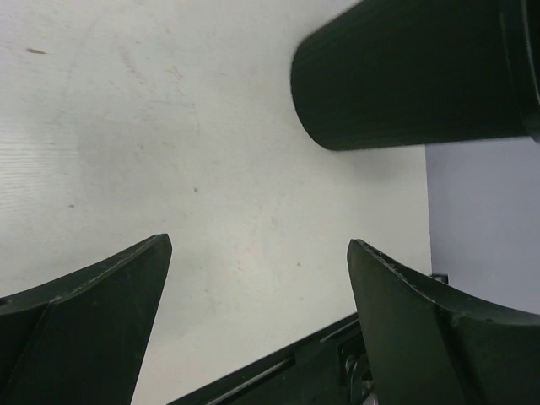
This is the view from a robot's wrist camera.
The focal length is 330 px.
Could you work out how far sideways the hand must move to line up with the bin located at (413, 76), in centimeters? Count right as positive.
14.5

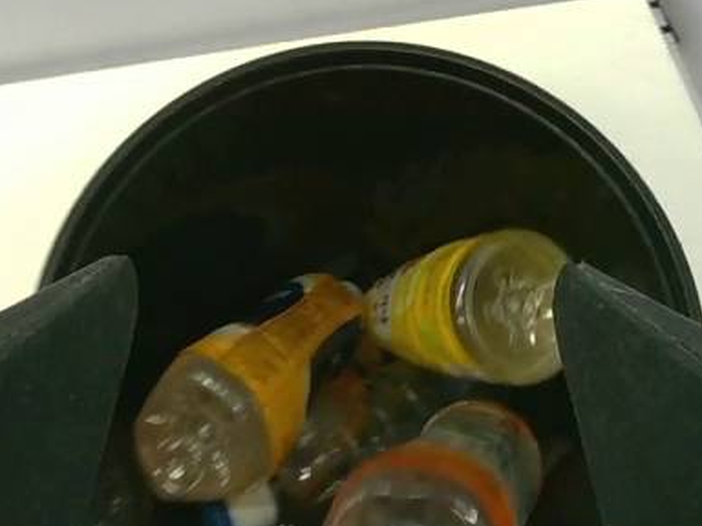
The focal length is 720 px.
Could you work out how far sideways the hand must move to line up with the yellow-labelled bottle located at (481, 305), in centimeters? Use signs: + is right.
5.6

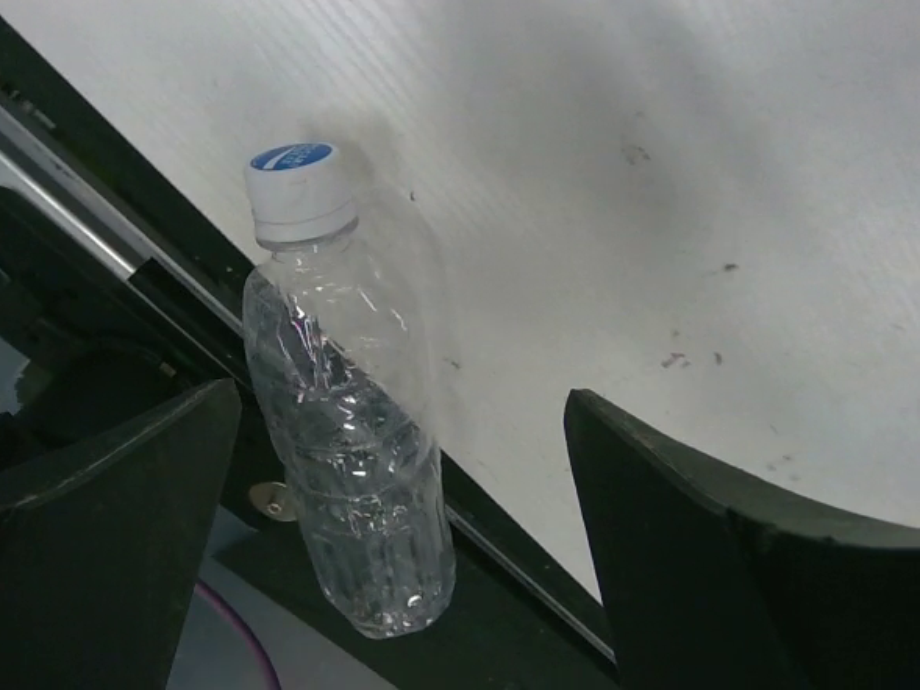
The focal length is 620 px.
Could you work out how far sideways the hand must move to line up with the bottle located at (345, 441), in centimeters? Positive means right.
-2.0

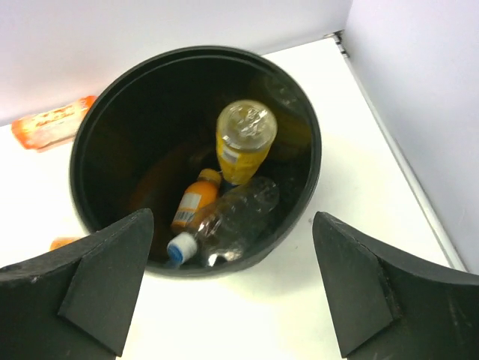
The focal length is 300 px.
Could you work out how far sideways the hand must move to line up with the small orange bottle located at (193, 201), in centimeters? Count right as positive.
-6.1

